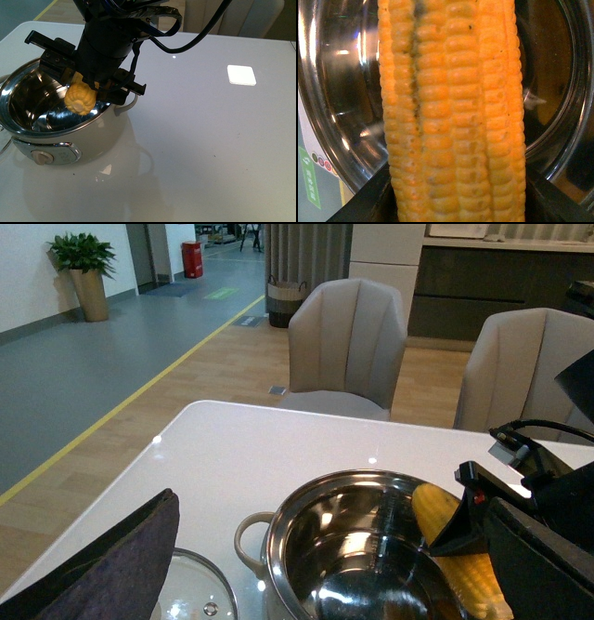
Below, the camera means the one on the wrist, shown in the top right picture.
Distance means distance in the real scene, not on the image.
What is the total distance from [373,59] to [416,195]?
0.18 m

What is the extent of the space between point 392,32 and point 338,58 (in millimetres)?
163

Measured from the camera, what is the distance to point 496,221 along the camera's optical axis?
0.07 m

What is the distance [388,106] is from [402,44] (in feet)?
0.06

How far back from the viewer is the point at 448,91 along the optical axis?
6.2 cm

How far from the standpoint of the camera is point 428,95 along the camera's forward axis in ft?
0.20

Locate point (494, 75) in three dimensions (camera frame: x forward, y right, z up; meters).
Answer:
(0.063, 0.014, 0.010)

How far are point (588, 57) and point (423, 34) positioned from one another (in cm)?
6.7

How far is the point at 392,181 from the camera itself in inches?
2.80

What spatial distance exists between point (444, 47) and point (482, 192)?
0.04 metres

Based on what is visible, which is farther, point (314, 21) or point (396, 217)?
point (314, 21)

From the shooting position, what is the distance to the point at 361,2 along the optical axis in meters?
0.19

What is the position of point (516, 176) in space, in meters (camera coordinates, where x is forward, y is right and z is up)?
(0.068, 0.022, -0.020)

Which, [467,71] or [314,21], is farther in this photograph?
[314,21]

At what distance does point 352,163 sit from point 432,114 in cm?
16.3

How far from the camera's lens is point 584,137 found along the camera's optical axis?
0.09m

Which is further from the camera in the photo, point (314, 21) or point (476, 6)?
point (314, 21)

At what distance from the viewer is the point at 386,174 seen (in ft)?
0.24

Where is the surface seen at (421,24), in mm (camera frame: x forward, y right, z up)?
(61, -7, 25)

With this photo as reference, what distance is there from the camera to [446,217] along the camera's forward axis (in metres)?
0.06

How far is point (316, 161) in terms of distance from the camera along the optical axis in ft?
1.76
